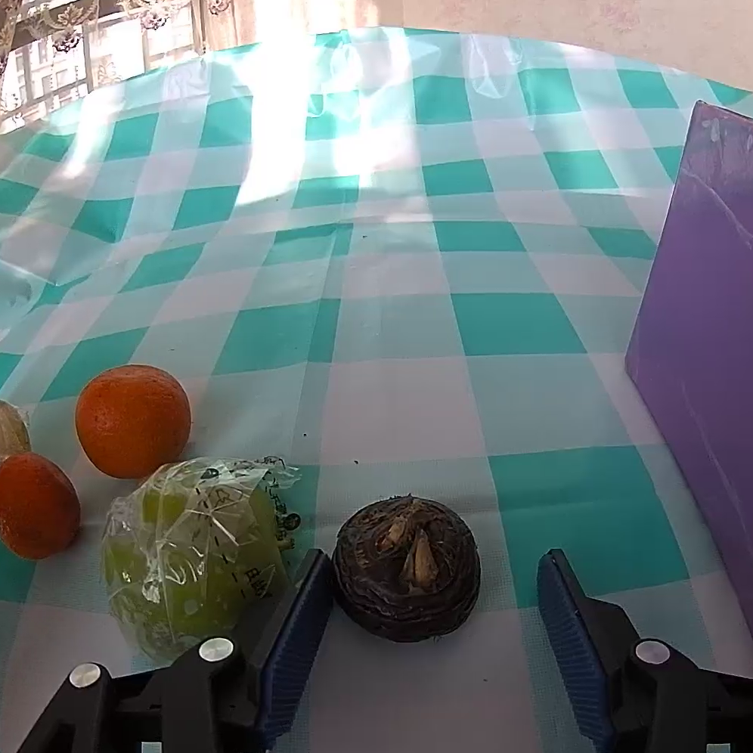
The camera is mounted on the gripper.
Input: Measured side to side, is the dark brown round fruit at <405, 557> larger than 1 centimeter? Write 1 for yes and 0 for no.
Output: 1
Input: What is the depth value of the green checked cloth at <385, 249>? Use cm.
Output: 27.5
